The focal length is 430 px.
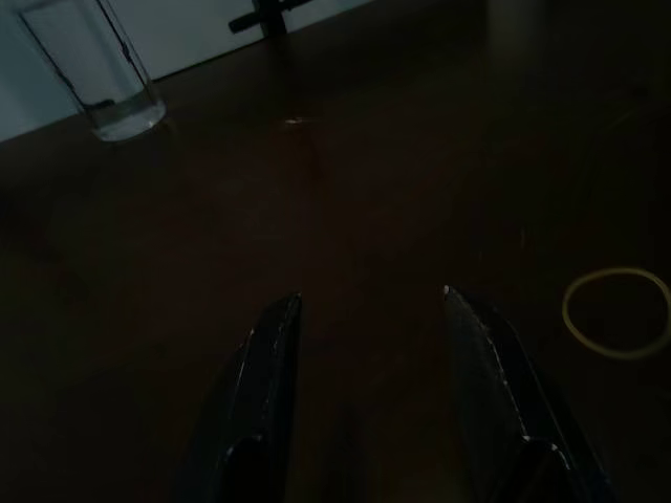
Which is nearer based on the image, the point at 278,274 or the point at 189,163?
the point at 278,274

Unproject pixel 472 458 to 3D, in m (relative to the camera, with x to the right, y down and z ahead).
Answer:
(0.025, 0.039, 0.081)

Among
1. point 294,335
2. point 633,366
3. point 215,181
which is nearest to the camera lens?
point 294,335

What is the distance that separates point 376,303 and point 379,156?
11.8 centimetres

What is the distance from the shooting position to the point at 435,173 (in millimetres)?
232

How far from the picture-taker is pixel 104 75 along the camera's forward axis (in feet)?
1.196

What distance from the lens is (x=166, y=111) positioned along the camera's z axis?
0.426 meters

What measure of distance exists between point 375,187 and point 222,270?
9.3cm

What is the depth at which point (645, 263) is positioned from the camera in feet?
0.522

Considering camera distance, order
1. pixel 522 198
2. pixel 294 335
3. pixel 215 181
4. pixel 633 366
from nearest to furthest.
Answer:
pixel 294 335
pixel 633 366
pixel 522 198
pixel 215 181

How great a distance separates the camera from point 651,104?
0.230m

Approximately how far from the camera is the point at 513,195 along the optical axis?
20.3cm

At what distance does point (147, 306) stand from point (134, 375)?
4.1 centimetres

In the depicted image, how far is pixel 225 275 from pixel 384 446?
0.122 m

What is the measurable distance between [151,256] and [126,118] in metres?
0.204

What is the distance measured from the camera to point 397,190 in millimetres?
229

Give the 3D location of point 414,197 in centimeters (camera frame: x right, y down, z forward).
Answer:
(3.9, -2.8, 22.1)

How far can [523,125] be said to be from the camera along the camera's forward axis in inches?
9.69

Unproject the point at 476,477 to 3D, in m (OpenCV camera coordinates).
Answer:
(0.026, 0.042, 0.079)

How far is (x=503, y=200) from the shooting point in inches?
7.95

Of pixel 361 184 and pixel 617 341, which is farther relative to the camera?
pixel 361 184

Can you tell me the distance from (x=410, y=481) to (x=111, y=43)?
403 millimetres

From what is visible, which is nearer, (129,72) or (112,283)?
(112,283)
